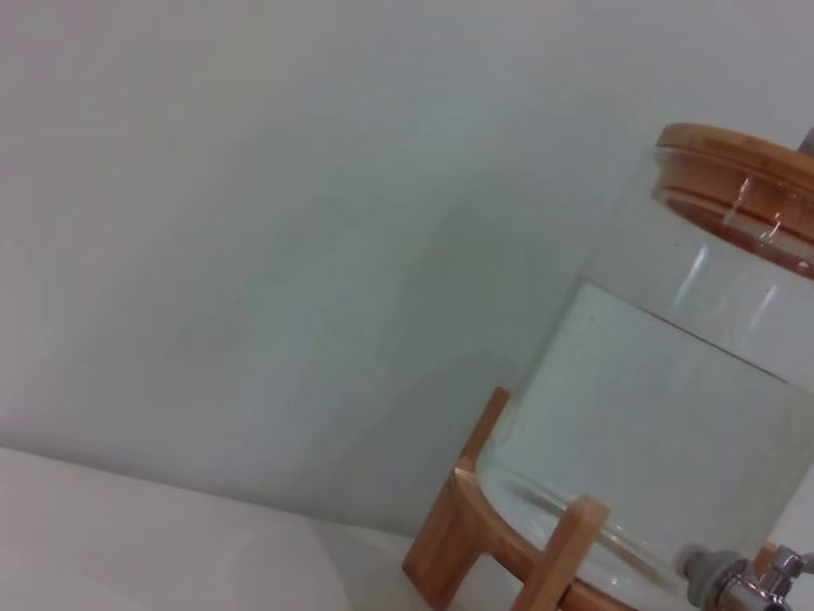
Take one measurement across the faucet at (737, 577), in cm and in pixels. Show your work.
Physical span ≈ 4.8 cm
Edges: (686, 577), (796, 577)
Span in the image = 796 − 686 = 110 px
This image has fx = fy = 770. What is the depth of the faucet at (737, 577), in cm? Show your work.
Distance = focal length × physical span / span in the image = 770 × 4.8 / 110 = 33.6 cm
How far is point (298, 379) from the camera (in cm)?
49.9
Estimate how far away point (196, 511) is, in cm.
47.1
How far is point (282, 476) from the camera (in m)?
0.519
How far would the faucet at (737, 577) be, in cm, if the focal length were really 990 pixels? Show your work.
Distance = focal length × physical span / span in the image = 990 × 4.8 / 110 = 43.2 cm
